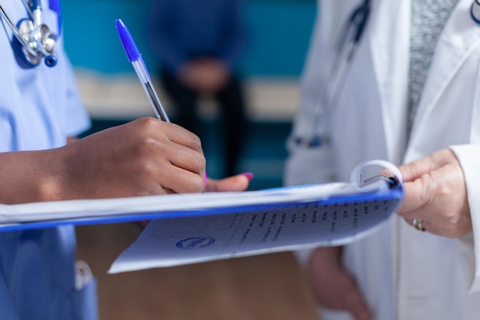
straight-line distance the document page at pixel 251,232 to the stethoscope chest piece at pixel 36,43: 26.1 cm
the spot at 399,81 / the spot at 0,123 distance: 43.5 cm
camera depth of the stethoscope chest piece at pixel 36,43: 71.5 cm
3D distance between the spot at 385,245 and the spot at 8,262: 41.9 cm
